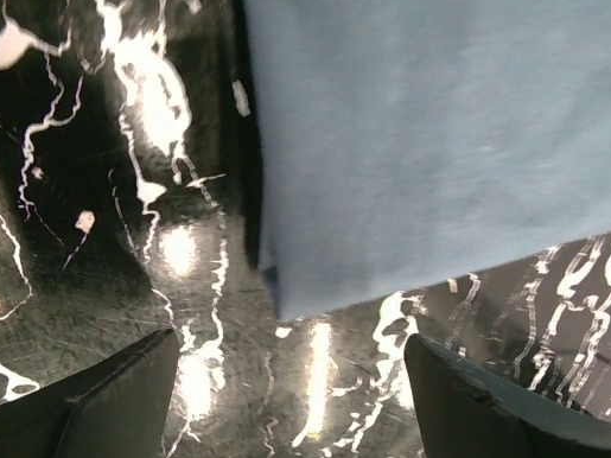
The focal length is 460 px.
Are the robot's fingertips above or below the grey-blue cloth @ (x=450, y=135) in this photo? Below
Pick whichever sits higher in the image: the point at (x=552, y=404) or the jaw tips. The jaw tips
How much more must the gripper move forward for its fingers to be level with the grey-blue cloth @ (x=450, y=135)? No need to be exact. 2 in
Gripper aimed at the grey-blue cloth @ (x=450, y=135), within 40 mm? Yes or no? No
